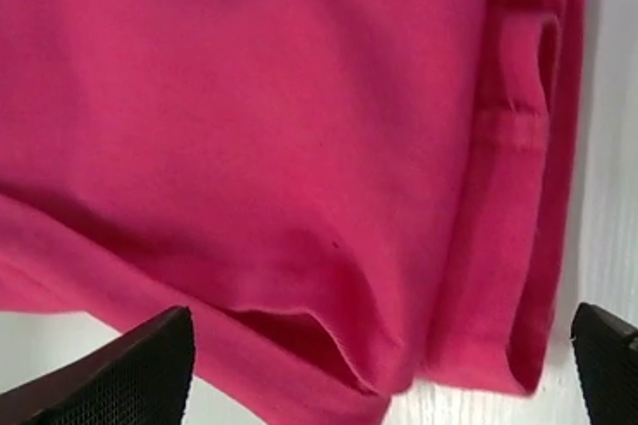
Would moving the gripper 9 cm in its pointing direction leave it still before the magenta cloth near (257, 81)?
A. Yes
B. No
A
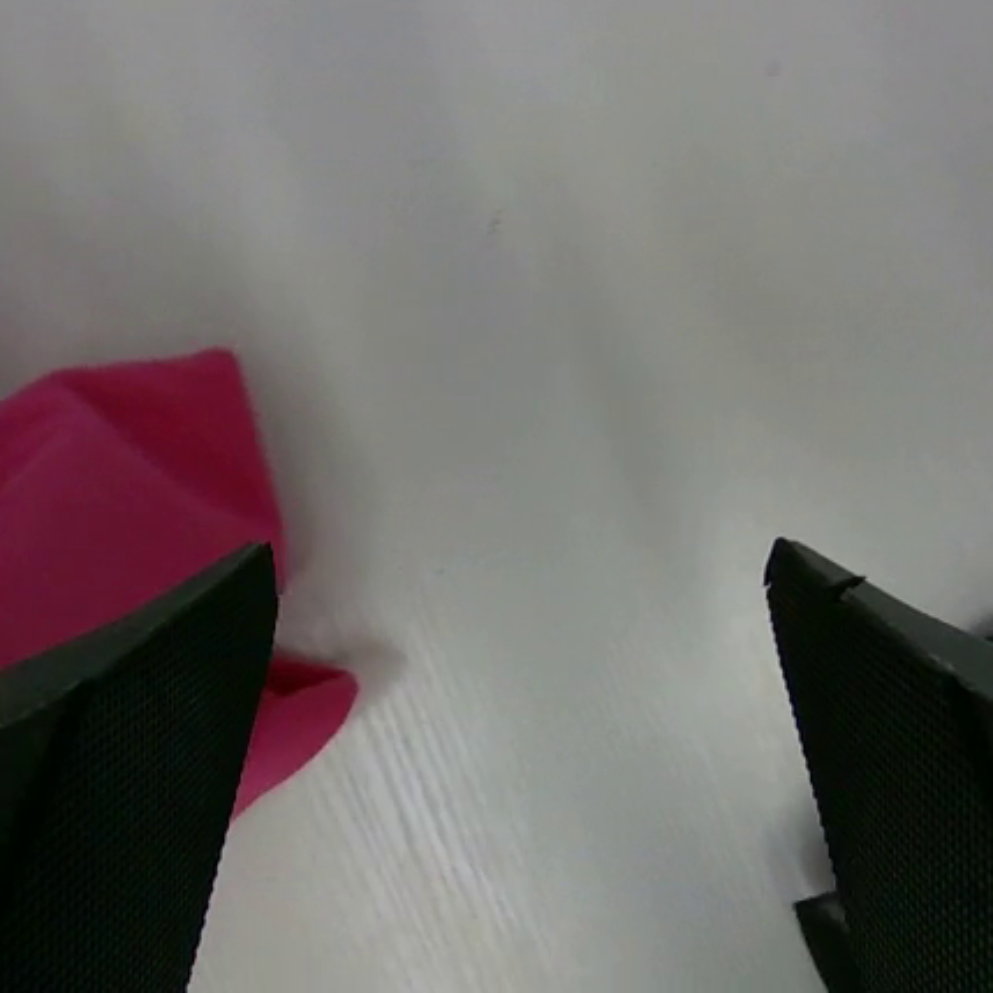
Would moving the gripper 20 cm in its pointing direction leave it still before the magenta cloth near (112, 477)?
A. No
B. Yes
A
